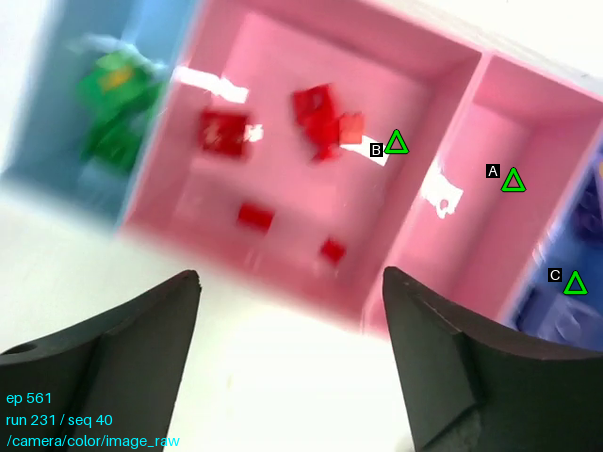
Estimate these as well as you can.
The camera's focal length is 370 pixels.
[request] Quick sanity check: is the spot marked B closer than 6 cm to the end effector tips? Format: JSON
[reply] {"estimate": false}
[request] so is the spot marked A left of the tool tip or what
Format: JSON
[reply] {"estimate": false}
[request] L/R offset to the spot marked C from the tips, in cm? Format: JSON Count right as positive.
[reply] {"right_cm": 19.8}
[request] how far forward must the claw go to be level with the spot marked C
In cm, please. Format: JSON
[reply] {"estimate_cm": 5.6}
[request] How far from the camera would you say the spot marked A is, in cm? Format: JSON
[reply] {"estimate_cm": 25.8}
